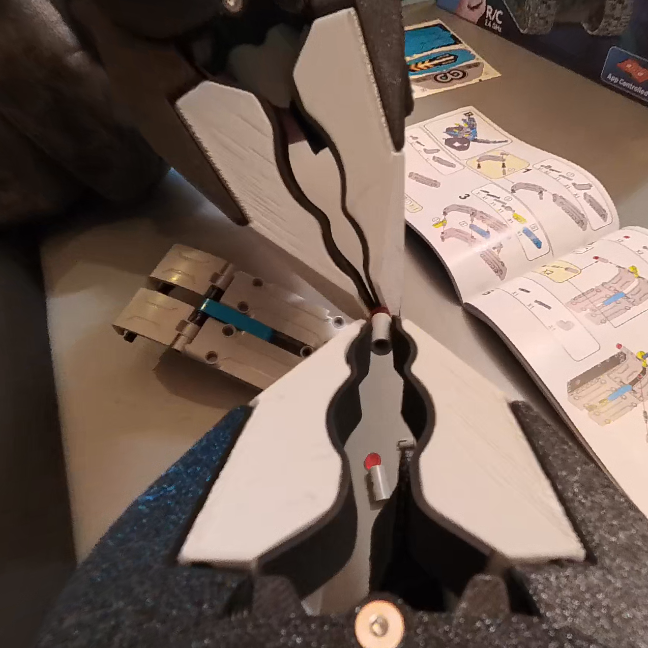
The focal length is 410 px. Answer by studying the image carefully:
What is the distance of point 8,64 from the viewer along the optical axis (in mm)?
245

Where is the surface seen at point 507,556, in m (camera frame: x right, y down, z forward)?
(0.028, 0.036, 0.056)

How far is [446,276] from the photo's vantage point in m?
0.258

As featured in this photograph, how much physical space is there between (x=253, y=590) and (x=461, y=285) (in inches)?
8.41

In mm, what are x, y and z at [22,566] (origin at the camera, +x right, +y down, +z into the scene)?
(-121, 101, 179)

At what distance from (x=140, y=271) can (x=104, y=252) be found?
0.035 m

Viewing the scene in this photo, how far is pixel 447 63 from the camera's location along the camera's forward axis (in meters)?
0.410

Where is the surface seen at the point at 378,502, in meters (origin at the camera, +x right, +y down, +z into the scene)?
(0.026, 0.085, 0.183)

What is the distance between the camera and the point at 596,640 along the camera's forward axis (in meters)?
0.044

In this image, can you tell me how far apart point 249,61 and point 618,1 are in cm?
34.4

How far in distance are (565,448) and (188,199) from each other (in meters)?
0.321

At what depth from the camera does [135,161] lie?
11.61 inches

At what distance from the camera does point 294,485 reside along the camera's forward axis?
74mm

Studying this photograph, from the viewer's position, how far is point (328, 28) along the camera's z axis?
0.133m

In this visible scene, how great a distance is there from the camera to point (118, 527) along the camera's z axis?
0.071 m

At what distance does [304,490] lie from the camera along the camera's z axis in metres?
0.073
